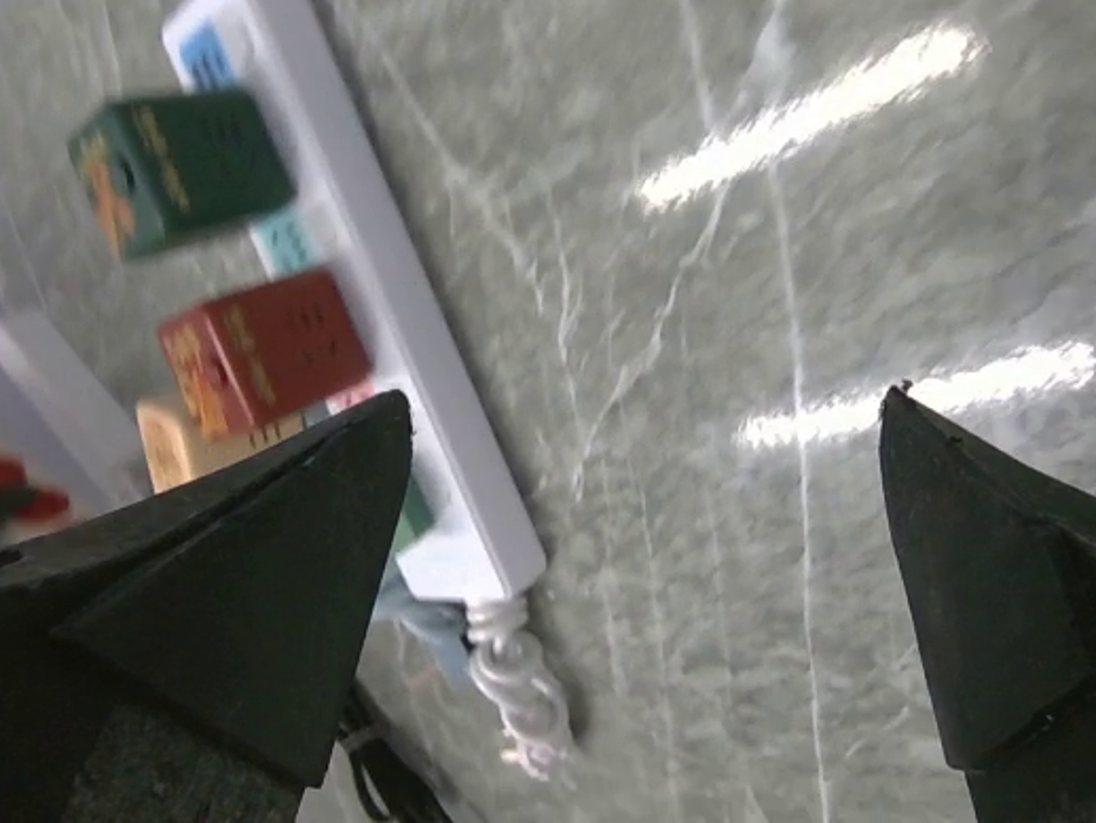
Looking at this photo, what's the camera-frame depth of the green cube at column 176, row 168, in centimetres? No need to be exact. That's 32cm.
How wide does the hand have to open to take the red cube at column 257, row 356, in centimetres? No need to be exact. The red cube at column 257, row 356: about 7cm.
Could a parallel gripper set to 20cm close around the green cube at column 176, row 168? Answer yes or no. Yes
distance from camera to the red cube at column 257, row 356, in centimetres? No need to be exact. I'd say 33cm.
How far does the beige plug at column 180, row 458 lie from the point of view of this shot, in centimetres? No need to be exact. Maybe 38cm.
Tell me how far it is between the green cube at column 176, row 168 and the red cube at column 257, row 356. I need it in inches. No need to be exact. Around 3in, point to point.
